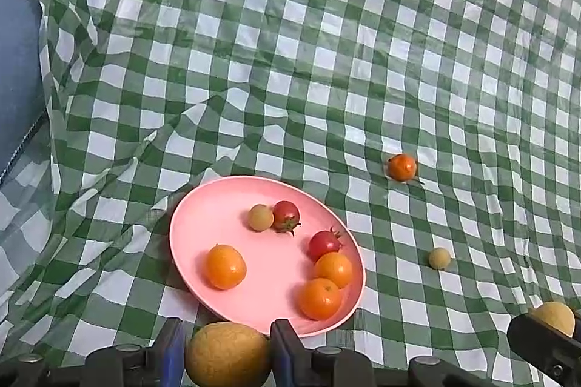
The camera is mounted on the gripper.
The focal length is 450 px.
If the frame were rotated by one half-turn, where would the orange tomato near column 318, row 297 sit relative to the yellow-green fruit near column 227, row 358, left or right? left
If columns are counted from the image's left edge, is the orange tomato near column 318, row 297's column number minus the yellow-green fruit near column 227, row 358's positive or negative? positive
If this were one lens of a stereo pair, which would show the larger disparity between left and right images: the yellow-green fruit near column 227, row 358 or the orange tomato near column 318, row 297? the yellow-green fruit
